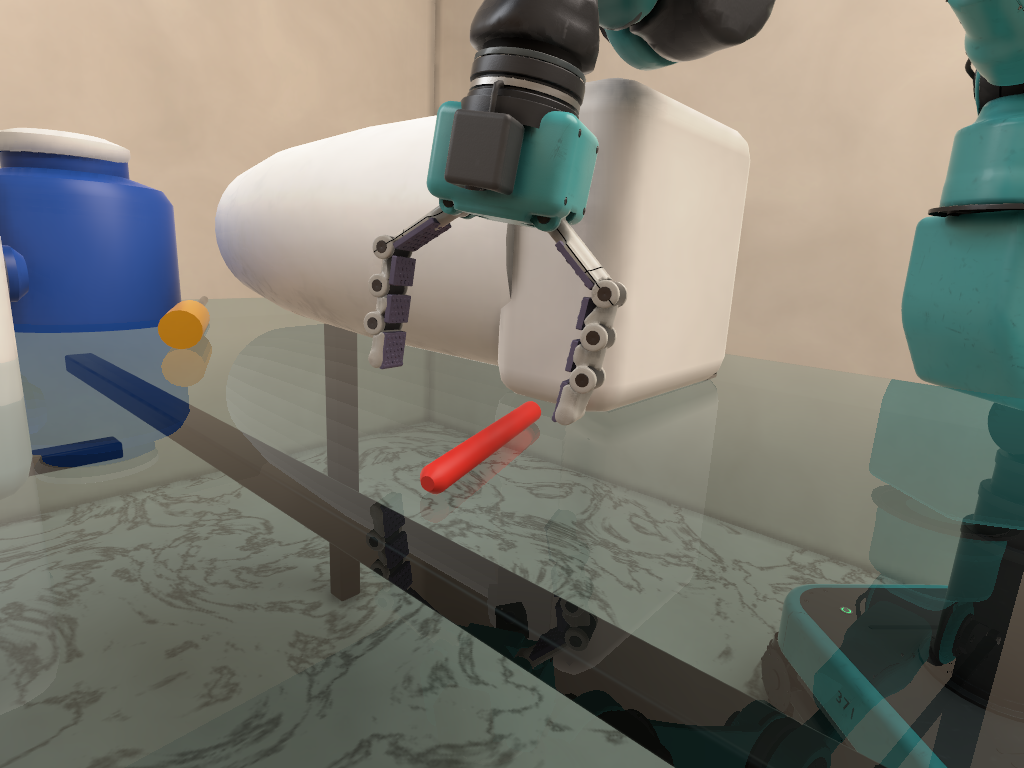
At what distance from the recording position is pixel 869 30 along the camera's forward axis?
5.020 feet

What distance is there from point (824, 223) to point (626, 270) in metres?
1.515

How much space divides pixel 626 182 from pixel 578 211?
0.118 metres

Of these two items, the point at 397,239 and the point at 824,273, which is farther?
the point at 824,273

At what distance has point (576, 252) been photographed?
31.3 cm

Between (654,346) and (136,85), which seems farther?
(136,85)

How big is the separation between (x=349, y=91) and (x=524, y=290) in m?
2.237

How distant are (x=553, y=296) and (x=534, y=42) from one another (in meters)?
0.201

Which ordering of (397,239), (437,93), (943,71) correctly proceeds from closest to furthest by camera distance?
(397,239) < (943,71) < (437,93)

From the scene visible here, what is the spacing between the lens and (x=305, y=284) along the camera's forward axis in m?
0.723

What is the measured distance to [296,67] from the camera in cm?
214.2

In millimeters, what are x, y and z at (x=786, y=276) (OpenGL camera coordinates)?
(830, 325, -1747)

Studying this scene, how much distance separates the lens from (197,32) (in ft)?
6.180

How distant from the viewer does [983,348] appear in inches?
29.68

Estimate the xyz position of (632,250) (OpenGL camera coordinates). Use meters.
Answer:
(0.091, 0.101, -0.438)

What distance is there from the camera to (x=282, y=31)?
2.082 m

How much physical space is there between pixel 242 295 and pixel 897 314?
213.5 cm

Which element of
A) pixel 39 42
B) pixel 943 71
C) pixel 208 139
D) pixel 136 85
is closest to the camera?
pixel 943 71

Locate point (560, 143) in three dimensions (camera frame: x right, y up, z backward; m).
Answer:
(0.024, 0.121, -0.292)

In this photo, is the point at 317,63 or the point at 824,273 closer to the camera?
the point at 824,273

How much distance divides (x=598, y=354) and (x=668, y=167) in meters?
0.217

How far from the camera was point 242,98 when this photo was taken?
2022 millimetres

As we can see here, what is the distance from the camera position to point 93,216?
771mm
